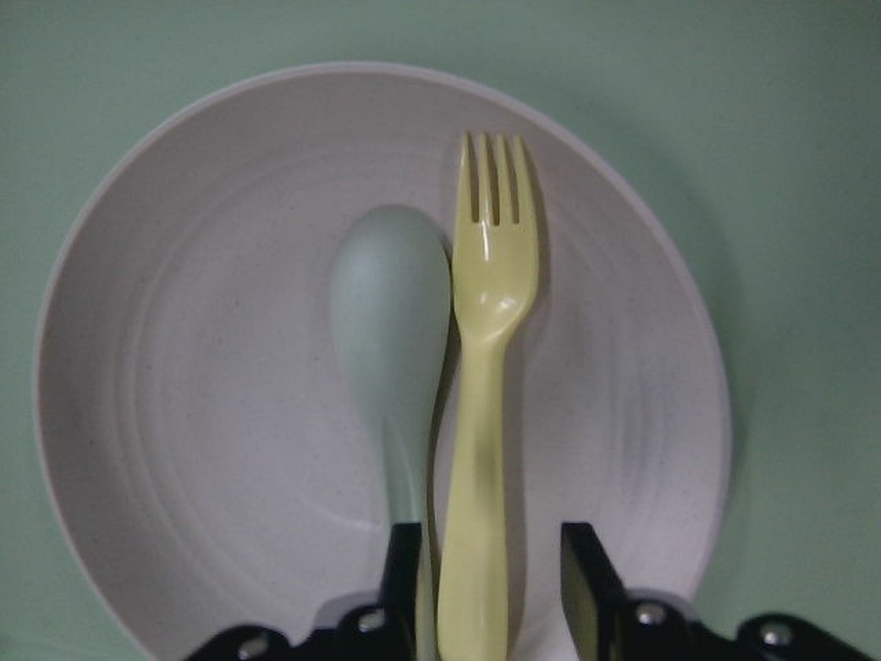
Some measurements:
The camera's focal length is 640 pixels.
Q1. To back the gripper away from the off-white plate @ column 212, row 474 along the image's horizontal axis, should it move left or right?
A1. Right.

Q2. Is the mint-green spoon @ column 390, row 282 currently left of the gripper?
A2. Yes.

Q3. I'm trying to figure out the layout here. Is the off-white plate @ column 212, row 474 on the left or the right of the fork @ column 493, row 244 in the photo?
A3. Left.

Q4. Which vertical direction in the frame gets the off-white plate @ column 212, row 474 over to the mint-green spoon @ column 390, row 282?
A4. Up.

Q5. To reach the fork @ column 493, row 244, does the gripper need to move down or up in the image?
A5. Up.

